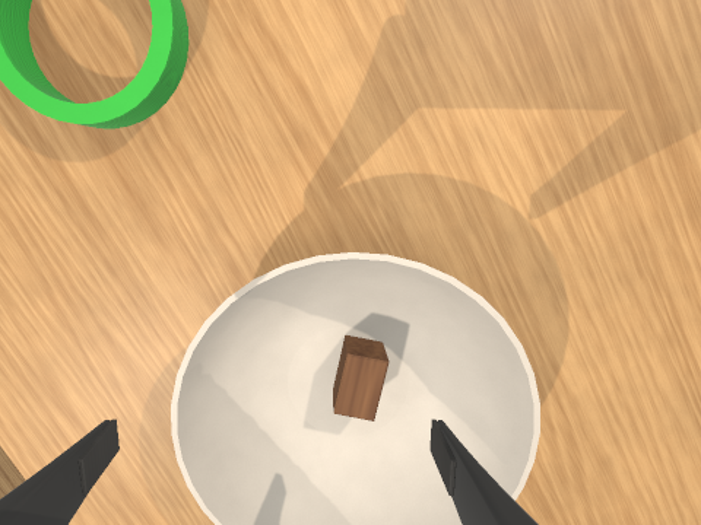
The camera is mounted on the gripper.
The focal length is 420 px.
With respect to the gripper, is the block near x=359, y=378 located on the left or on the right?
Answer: right
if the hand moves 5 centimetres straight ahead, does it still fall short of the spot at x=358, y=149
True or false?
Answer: True
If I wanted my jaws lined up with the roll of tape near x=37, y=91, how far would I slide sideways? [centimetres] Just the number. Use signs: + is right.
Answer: -12.3
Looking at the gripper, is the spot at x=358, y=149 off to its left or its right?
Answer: right
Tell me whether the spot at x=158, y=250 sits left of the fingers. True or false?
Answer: True
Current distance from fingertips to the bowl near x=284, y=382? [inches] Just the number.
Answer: 4.5
